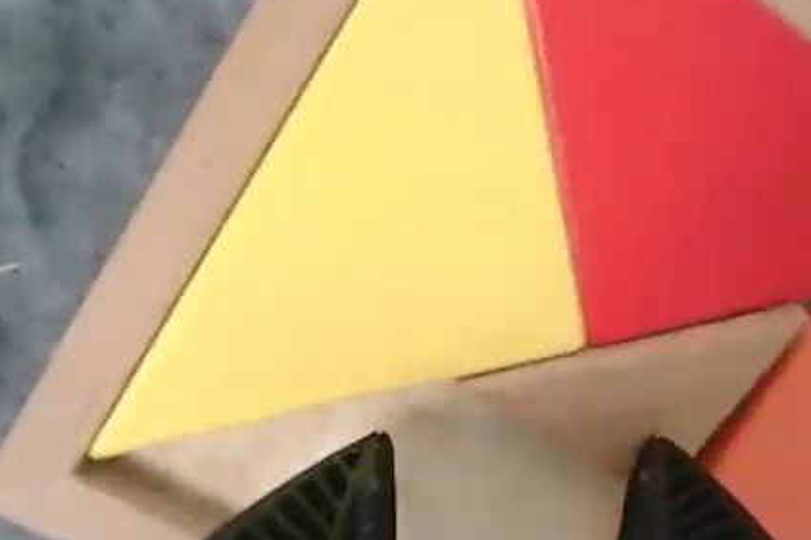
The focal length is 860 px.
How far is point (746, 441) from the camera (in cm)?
12.7
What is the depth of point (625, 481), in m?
0.132
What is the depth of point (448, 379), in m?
0.122
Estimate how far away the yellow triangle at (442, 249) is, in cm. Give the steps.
True span ≈ 4.9 cm
Edges: (272, 147), (582, 333)
Span in pixels = √((582 − 272)² + (333 − 147)²) = 362 px
Distance from the camera = focal length × true span / span in pixels = 860 × 4.9 / 362 = 11.6 cm
